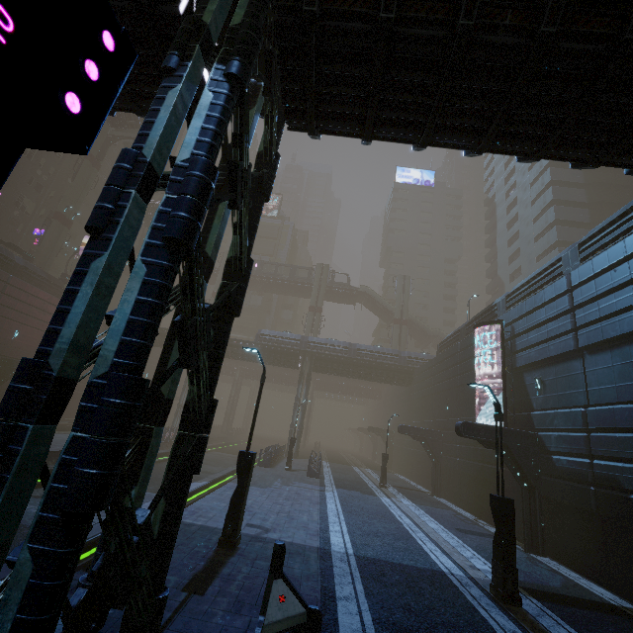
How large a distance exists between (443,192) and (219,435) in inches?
2888

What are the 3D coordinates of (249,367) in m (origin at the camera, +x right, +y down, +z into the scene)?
(-12.39, 9.46, 58.75)

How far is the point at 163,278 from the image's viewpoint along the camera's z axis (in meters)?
3.83

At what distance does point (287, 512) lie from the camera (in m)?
13.3

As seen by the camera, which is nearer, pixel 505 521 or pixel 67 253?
pixel 505 521

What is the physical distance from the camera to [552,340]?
48.9ft

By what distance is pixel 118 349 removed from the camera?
3.50 meters

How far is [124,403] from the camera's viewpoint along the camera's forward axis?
3.29 meters

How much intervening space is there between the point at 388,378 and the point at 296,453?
13.7m

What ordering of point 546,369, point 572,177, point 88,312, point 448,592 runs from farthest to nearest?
point 572,177, point 546,369, point 448,592, point 88,312

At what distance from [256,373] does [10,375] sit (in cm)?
3474

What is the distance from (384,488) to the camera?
24.7m

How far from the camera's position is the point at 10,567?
144 inches

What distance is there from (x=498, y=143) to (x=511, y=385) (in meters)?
14.9

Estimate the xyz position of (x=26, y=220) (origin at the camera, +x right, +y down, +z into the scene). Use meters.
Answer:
(-36.54, -12.14, 39.84)

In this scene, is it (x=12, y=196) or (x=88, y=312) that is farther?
(x=12, y=196)

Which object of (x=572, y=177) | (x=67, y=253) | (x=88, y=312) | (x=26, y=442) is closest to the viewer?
(x=26, y=442)

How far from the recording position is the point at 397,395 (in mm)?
44781

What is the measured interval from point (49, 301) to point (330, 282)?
125 ft

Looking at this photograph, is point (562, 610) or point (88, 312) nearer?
point (88, 312)

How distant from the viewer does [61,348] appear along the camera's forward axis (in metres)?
3.50

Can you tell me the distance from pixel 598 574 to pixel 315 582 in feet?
35.2

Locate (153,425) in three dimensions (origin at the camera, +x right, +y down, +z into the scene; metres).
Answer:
(-2.92, 1.96, 5.68)
